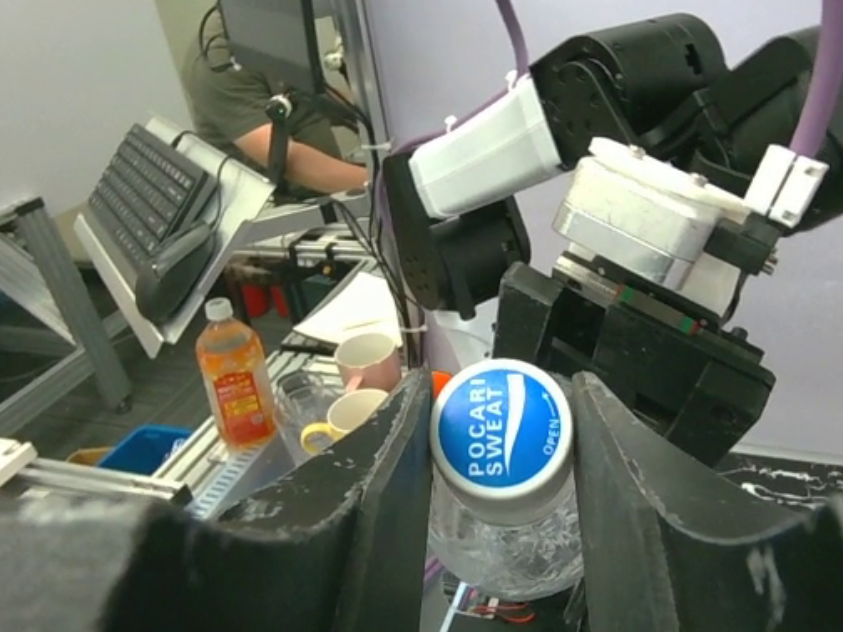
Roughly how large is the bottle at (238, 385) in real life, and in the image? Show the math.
Real size ≈ 20.8 cm
Endpoints: (215, 300), (255, 445)
Size in pixels = sqrt((255 - 215)^2 + (445 - 300)^2) = 150 px
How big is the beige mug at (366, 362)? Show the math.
Real size ≈ 8.5 cm
Endpoints: (337, 362), (400, 362)
Size in pixels = 400 - 337 = 63 px
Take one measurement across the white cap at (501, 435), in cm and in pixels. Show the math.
Real size ≈ 3.2 cm
Endpoints: (501, 360), (501, 524)
Size in pixels = 524 - 360 = 164 px
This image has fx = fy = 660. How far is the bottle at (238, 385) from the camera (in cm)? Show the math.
Depth = focal length * real size / size in pixels = 660 * 20.8 / 150 = 91.5 cm
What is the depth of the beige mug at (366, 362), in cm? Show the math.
Depth = focal length * real size / size in pixels = 660 * 8.5 / 63 = 89.0 cm
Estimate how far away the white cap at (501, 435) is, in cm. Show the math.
Depth = focal length * real size / size in pixels = 660 * 3.2 / 164 = 12.9 cm
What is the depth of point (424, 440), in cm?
12.2
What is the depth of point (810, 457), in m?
0.805
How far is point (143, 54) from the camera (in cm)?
231.2
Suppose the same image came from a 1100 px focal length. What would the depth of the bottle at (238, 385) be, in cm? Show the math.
Depth = focal length * real size / size in pixels = 1100 * 20.8 / 150 = 152.5 cm
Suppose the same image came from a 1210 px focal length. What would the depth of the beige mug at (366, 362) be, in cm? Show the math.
Depth = focal length * real size / size in pixels = 1210 * 8.5 / 63 = 163.3 cm
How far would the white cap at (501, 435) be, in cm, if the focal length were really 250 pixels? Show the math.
Depth = focal length * real size / size in pixels = 250 * 3.2 / 164 = 4.9 cm
